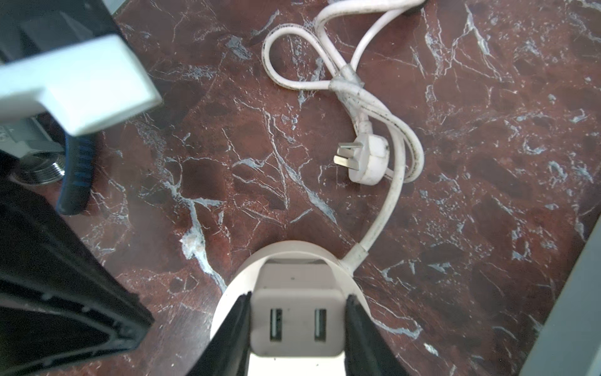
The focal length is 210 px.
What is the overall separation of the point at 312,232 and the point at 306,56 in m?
0.16

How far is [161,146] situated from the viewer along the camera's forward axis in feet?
0.65

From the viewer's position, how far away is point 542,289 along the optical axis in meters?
0.16

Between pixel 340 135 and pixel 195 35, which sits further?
pixel 195 35

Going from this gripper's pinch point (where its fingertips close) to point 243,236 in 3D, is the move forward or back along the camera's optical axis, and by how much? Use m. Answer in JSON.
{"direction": "forward", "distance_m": 0.085}

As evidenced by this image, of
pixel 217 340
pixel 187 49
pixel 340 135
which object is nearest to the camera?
pixel 217 340

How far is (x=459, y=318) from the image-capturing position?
0.16 m

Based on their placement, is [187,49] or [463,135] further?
[187,49]

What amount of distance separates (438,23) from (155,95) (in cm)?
26.0

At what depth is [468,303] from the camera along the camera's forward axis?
0.535ft

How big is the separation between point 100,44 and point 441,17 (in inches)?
10.85

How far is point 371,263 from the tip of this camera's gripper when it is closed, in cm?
9.8

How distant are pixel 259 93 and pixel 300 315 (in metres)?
0.18

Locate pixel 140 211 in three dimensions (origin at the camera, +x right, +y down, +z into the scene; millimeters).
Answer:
(-139, 22, 189)

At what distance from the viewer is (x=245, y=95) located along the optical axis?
204mm

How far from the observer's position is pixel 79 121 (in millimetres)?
68

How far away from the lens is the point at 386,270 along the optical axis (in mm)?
170

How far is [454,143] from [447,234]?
0.07 metres

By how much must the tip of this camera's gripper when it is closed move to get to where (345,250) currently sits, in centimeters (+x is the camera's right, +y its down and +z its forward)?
(4.1, -0.1, 7.9)

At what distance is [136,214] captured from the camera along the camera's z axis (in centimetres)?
18.8

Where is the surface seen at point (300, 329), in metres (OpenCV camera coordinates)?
(0.002, 0.054, 0.084)

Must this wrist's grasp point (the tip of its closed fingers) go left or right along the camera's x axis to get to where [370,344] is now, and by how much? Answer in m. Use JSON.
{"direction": "right", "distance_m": 0.023}

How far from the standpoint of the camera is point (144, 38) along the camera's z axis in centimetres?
22.2

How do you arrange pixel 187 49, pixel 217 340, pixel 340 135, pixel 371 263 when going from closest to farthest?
pixel 217 340 < pixel 371 263 < pixel 340 135 < pixel 187 49

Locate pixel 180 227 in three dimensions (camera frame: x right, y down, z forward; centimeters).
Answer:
(-10.0, 3.4, 18.4)

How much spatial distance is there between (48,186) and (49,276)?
18.5cm
